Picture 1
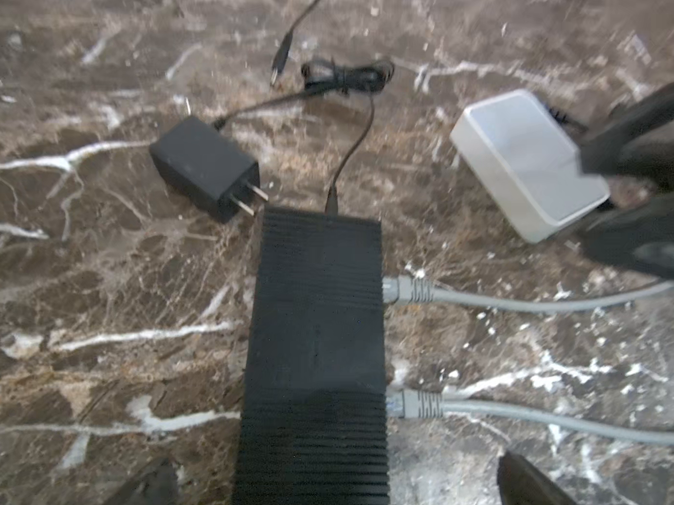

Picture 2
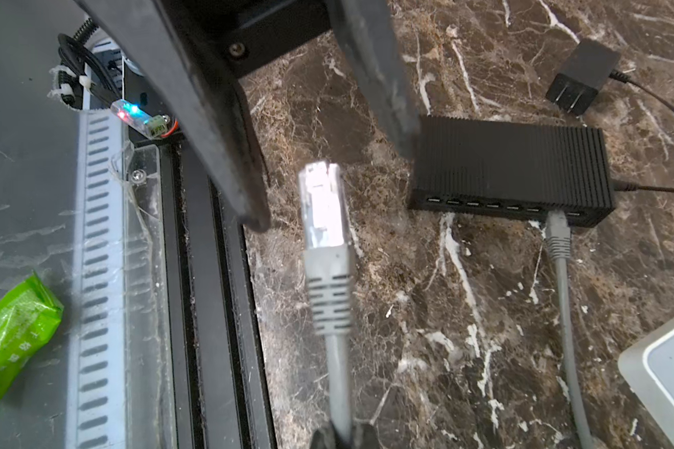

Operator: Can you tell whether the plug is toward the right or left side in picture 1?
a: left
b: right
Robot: a
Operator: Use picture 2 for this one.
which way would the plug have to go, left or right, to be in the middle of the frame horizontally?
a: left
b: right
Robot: a
